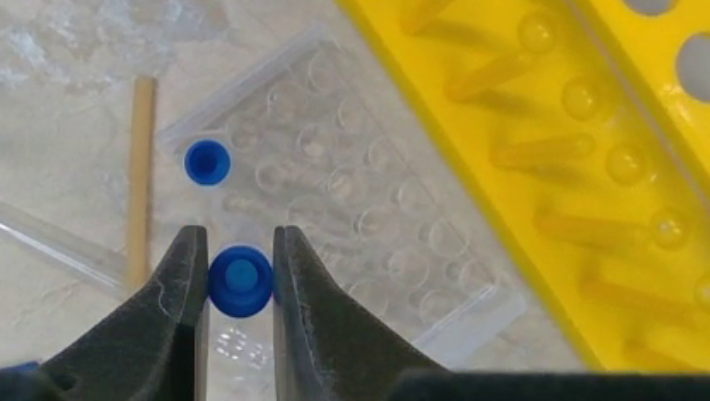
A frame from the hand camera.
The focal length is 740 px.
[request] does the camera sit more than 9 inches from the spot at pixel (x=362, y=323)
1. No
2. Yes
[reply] 1
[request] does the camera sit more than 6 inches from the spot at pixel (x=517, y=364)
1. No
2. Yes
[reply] 2
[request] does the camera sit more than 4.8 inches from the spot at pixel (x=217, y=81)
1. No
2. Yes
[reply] 2
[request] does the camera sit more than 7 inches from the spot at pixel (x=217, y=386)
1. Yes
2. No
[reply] 1
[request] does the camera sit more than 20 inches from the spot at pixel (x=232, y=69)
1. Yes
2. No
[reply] 2
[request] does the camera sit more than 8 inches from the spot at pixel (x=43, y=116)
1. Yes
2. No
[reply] 1
